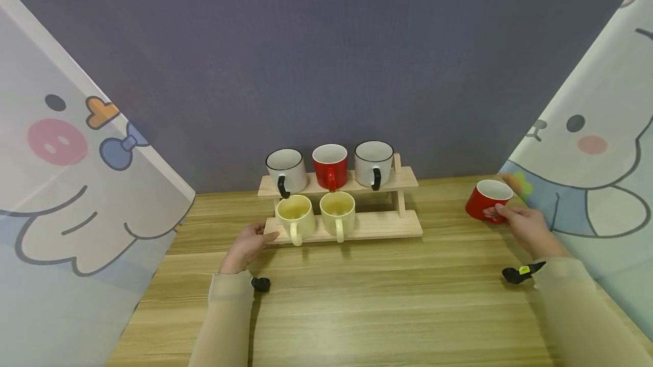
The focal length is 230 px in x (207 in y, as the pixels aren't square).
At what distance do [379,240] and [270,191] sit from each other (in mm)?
311

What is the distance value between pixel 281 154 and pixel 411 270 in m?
0.413

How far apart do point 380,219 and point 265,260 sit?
0.309 meters

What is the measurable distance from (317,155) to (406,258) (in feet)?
1.119

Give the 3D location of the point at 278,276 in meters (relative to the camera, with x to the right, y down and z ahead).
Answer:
(-0.118, 0.241, 0.540)

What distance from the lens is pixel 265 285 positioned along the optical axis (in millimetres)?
508

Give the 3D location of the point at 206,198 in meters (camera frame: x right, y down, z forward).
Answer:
(-0.400, 0.056, 0.753)

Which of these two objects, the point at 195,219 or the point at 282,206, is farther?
the point at 195,219

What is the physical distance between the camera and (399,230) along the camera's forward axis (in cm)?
55.5

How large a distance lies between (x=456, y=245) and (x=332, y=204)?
1.057 ft

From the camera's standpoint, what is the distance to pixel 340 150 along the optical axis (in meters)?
0.525

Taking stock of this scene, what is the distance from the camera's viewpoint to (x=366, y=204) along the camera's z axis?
0.703 meters

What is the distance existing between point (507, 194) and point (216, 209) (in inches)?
31.73

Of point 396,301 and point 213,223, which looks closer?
point 396,301

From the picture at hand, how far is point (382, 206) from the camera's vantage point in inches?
28.06

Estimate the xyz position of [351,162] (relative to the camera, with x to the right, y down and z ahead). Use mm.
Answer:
(59, -59, 597)

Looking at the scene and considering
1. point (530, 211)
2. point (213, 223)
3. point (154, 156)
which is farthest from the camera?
point (213, 223)

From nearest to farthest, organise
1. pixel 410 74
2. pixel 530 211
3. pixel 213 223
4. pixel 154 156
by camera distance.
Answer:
pixel 410 74
pixel 530 211
pixel 154 156
pixel 213 223

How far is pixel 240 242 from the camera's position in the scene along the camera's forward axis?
501 millimetres

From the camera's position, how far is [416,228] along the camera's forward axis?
0.560 m

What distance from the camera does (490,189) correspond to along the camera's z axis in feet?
1.869

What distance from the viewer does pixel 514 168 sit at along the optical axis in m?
0.690
